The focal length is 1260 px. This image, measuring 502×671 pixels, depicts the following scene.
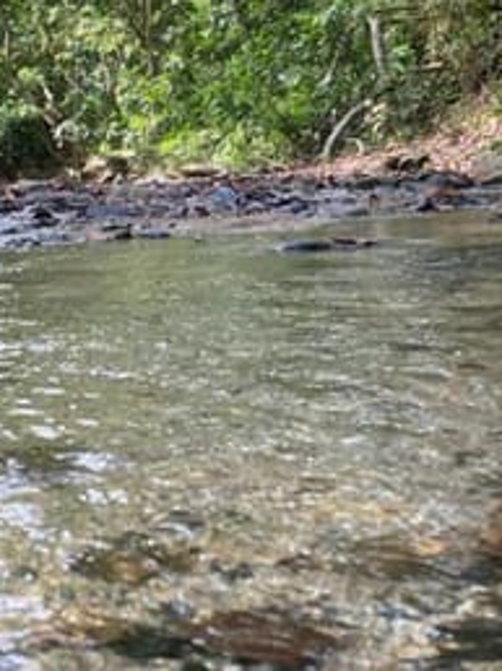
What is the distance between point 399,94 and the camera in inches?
447

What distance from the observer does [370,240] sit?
4837mm

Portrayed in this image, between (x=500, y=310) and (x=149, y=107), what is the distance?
12.2 metres

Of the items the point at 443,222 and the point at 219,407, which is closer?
the point at 219,407

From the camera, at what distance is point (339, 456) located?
1617 mm

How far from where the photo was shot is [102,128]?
17.0 meters

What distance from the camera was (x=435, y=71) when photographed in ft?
36.9

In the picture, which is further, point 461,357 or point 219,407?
point 461,357

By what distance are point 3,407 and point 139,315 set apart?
105 centimetres

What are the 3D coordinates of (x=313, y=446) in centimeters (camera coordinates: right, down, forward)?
(8, 14, 167)

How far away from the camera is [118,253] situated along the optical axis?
4.85 m

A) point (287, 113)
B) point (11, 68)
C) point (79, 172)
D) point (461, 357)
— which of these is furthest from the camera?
point (11, 68)

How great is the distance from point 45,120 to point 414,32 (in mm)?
8807

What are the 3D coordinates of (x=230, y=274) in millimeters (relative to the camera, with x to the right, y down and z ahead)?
(-66, -190, 3886)

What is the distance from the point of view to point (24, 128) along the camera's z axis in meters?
19.3

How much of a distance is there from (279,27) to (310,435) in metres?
11.8

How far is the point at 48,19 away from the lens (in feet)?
58.1

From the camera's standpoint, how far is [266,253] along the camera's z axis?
453 centimetres

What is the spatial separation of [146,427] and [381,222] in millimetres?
4125

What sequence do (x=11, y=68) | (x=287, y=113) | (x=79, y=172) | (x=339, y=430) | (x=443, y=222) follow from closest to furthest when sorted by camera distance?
(x=339, y=430), (x=443, y=222), (x=287, y=113), (x=79, y=172), (x=11, y=68)

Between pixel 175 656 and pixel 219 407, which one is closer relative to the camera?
pixel 175 656

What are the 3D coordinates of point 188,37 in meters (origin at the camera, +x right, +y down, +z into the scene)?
(-0.74, -3.51, 14.71)

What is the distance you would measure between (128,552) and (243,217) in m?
5.41
